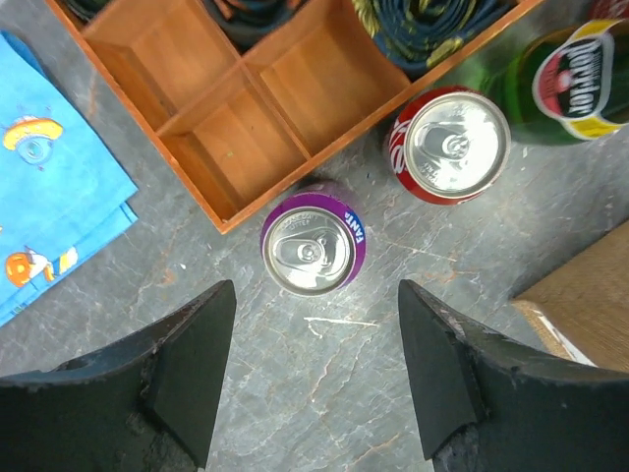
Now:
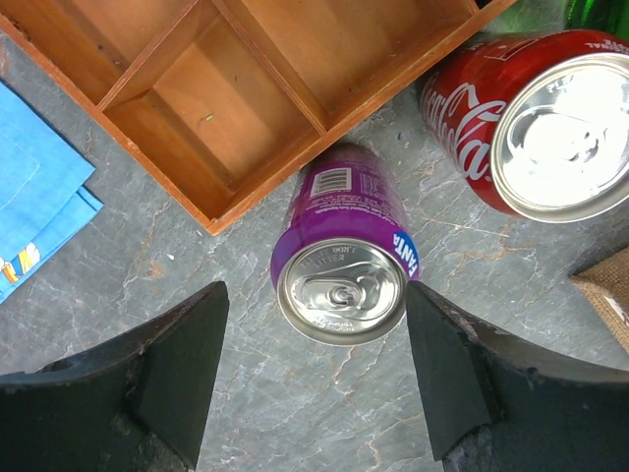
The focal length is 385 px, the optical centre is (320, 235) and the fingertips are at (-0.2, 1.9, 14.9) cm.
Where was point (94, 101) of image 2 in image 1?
[154, 129]
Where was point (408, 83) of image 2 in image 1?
[367, 127]
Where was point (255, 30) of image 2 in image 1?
[269, 92]
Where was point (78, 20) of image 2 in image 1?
[151, 86]
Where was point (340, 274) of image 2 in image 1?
[307, 236]
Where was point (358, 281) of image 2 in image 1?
[319, 242]
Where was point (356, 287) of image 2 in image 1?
[318, 246]
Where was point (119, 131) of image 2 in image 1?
[167, 150]
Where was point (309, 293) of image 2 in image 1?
[284, 251]
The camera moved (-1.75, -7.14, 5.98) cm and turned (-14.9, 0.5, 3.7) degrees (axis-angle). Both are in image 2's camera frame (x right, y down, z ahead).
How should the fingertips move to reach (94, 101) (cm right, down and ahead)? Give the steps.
Same point in image 1: (154, 129)
Lens distortion: small
With the camera's turn undone = (154, 129) rotated by (14.9, -0.5, -3.7) degrees = (120, 23)
Shift in y = 23 - 101 = -78 px
Pixels from centre = 23 - 235 = -212 px
Depth = (focal length * move down - pixels from centre * move ahead) / shift = (385 * (-7.14) - (-212) * 5.98) / (-78) = (-2748.9 - (-1267.76)) / (-78) = -1481.14 / (-78) = 19.0 cm
Right of the camera ~ -11.3 cm
Down from the camera ~ -6.7 cm
Offset = (right, down, depth) - fingertips = (-11.3, -6.7, 19.0) - (-0.2, 1.9, 14.9) = (-11.1, -8.6, 4.1) cm
Between the fingers? no
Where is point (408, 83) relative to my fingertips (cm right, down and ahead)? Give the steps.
Same point in image 1: (367, 127)
Lens distortion: small
With the camera's turn undone = (367, 127) rotated by (14.9, -0.5, -3.7) degrees = (358, 5)
Shift in y = 5 - 83 = -78 px
Pixels from centre = 5 - 235 = -230 px
Depth = (focal length * move down - pixels from centre * move ahead) / shift = (385 * (-7.14) - (-230) * 5.98) / (-78) = (-2748.9 - (-1375.4)) / (-78) = -1373.5 / (-78) = 17.6 cm
Right of the camera = (x - centre x) * depth / focal length = (408 - 320) * 17.6 / 385 = 4.0 cm
Down from the camera = (y - centre y) * depth / focal length = (83 - 235) * 17.6 / 385 = -6.9 cm
Offset = (right, down, depth) - fingertips = (4.0, -6.9, 17.6) - (-0.2, 1.9, 14.9) = (4.2, -8.8, 2.7) cm
Between the fingers? no
